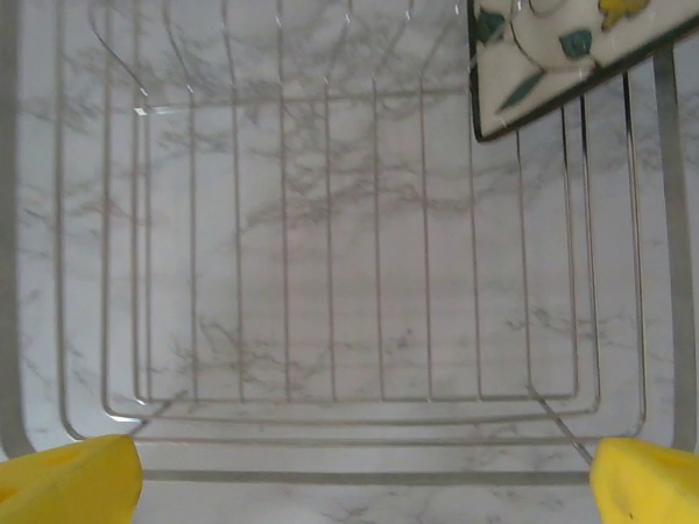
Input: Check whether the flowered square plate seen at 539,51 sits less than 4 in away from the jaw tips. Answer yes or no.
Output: no
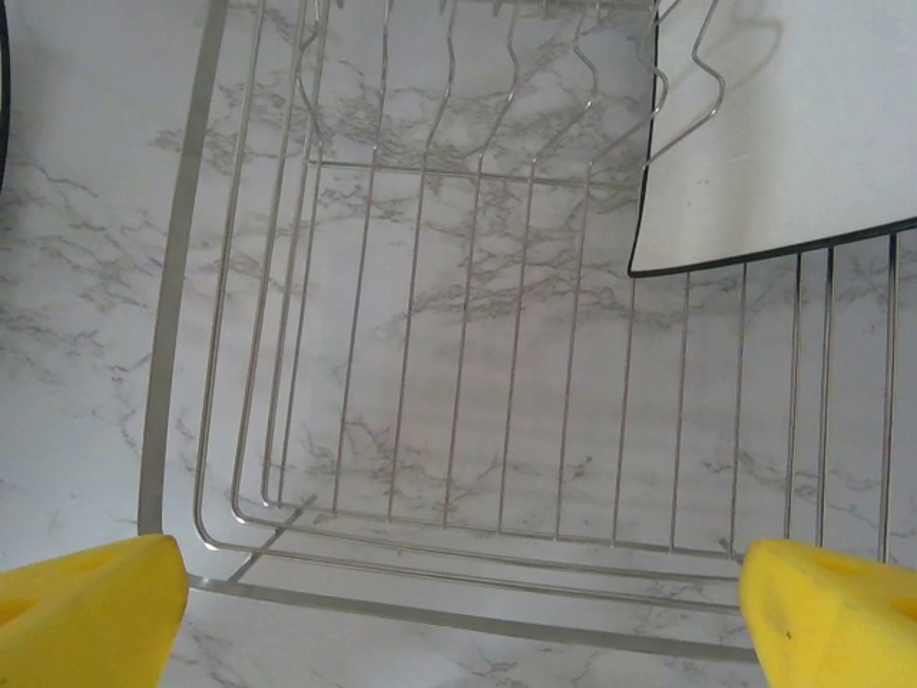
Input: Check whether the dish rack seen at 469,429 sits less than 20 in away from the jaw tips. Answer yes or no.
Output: yes
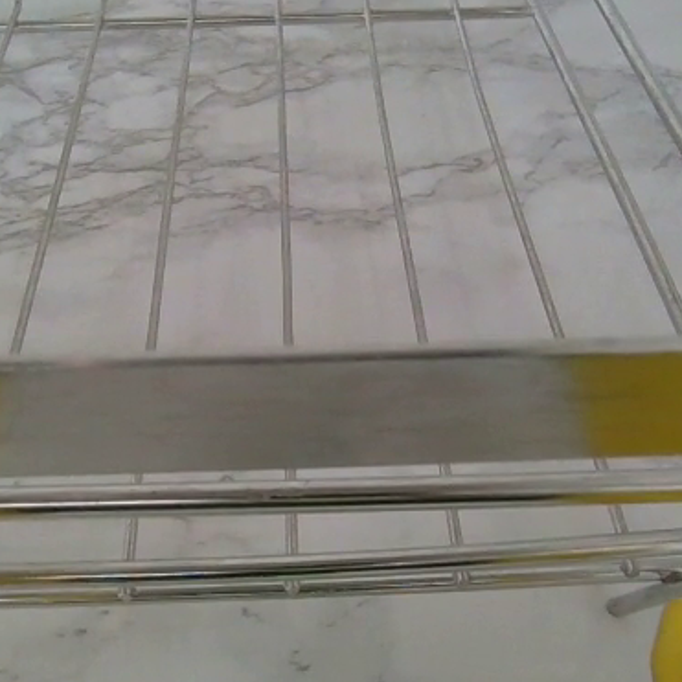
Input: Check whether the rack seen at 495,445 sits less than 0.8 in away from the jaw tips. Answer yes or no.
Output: no
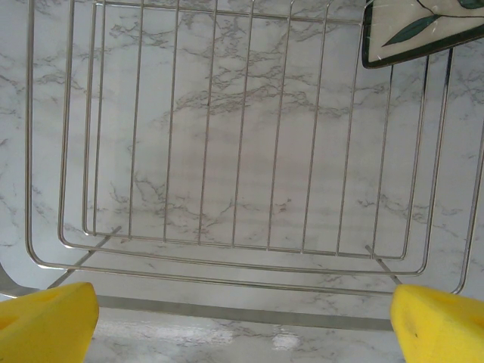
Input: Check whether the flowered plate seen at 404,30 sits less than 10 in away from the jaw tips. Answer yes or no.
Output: yes
